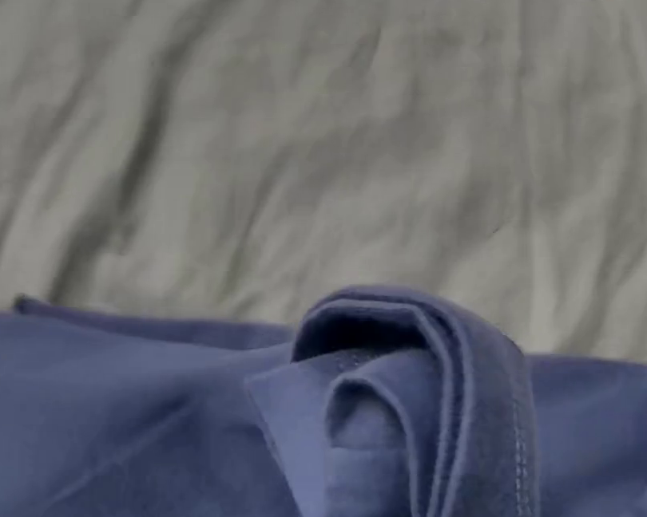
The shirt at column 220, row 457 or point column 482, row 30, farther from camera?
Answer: point column 482, row 30
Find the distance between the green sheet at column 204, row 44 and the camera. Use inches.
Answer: 7.2 inches
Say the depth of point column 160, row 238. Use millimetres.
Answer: 149 millimetres
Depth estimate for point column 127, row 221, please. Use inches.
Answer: 5.8 inches
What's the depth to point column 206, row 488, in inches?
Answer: 4.7 inches
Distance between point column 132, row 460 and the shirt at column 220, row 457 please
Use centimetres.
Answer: 2.6 centimetres
